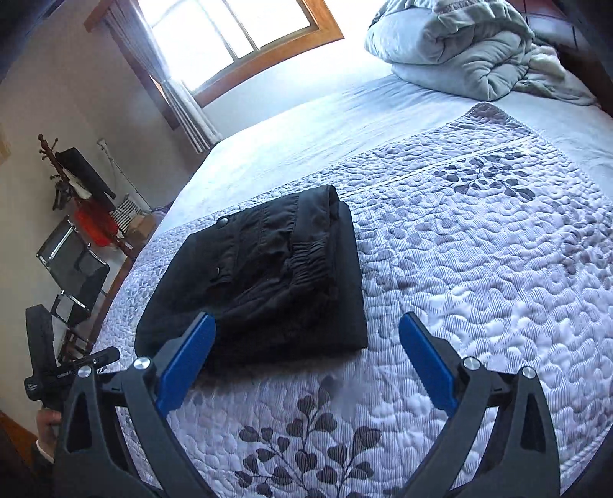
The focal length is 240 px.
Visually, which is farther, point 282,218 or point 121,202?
point 121,202

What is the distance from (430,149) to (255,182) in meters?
0.495

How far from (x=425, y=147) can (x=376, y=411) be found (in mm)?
473

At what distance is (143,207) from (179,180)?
0.532m

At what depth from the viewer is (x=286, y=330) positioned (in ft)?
0.691

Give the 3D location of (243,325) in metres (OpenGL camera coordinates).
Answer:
(-0.063, -0.069, -0.214)

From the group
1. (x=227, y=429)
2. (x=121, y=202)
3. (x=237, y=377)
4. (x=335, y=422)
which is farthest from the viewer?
(x=121, y=202)

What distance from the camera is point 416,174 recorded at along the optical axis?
0.375 metres

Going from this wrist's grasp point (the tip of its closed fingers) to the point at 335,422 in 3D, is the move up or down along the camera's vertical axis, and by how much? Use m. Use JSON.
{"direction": "down", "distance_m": 0.109}

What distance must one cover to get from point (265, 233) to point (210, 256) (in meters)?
0.101

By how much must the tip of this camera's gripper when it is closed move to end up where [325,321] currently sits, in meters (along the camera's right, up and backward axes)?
(0.014, -0.025, -0.078)

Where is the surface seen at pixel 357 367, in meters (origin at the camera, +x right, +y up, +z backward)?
(0.044, -0.106, -0.197)

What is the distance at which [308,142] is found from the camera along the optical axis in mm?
721

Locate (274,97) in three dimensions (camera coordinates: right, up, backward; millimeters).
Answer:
(-269, 1194, -1525)

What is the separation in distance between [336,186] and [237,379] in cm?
38.4

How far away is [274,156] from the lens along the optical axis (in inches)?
30.19

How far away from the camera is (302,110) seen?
1.043 meters

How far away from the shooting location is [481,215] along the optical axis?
0.251 meters

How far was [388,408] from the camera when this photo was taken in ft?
0.514

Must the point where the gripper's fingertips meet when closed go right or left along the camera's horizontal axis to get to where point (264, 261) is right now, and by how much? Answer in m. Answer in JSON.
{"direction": "left", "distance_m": 0.048}

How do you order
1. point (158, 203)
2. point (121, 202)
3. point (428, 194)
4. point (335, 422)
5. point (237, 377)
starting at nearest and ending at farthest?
point (335, 422)
point (237, 377)
point (428, 194)
point (121, 202)
point (158, 203)

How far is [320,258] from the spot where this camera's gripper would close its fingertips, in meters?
0.085

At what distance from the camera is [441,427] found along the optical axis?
124 millimetres

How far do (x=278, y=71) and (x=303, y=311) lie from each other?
184.9 centimetres

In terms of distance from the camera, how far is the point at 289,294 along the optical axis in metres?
0.205

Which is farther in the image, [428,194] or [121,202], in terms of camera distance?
[121,202]
